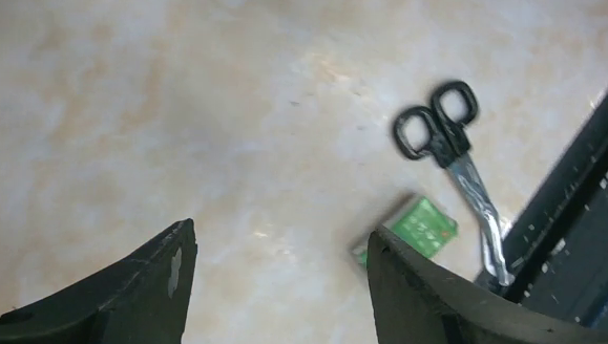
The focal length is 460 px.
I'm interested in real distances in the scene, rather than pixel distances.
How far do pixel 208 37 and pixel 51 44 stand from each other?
8.4cm

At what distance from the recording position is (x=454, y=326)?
0.08m

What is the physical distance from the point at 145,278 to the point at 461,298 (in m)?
0.06

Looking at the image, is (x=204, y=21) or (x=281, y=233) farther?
(x=281, y=233)

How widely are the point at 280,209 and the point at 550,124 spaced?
0.673 feet

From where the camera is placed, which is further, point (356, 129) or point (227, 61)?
point (356, 129)

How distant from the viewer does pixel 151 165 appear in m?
0.26

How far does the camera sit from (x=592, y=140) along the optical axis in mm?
346

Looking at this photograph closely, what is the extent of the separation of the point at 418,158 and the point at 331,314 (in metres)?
0.12

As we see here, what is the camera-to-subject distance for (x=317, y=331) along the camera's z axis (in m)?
0.29

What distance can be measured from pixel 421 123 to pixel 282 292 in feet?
0.46

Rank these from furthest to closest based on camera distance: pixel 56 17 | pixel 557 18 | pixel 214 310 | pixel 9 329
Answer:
pixel 557 18 > pixel 214 310 > pixel 56 17 > pixel 9 329

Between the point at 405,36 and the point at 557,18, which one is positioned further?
the point at 557,18

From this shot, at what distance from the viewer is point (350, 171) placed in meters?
0.29

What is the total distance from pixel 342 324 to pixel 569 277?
0.588ft

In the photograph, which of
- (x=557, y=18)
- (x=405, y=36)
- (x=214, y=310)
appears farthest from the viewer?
(x=557, y=18)

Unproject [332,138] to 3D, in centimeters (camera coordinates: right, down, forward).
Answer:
(1.7, -2.0, 28.5)

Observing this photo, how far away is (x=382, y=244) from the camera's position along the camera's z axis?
127mm

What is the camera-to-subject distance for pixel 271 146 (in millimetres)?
274

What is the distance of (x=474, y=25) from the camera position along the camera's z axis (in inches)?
12.15

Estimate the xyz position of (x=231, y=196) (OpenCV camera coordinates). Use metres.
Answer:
(-0.044, 0.015, 0.270)

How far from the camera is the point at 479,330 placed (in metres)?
0.07

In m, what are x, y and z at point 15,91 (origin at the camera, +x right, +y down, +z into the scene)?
(-0.154, -0.043, 0.231)
